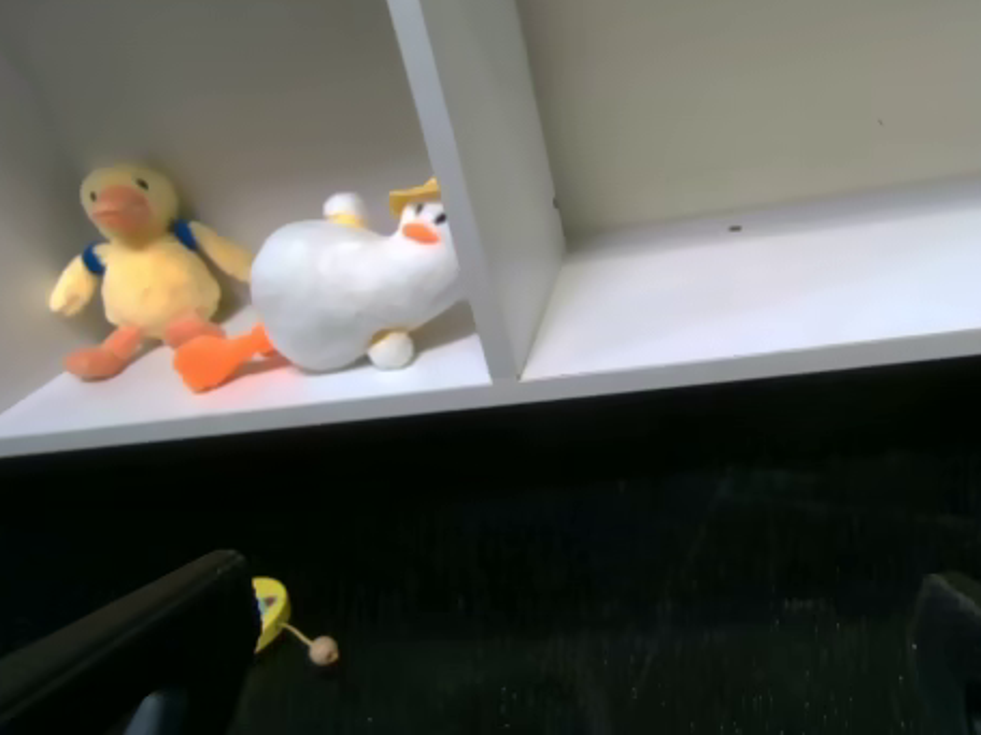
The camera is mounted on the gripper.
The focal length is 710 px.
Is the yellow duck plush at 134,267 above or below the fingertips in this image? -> above
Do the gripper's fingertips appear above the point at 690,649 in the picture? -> yes
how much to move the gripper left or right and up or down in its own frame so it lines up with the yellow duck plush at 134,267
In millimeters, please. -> left 282 mm and down 80 mm
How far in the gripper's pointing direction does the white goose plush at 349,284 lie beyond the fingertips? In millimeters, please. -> 237 mm
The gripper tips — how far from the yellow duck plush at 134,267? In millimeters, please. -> 433 mm
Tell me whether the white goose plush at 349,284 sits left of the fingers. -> yes
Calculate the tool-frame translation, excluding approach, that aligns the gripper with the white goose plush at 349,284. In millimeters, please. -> left 121 mm and down 56 mm
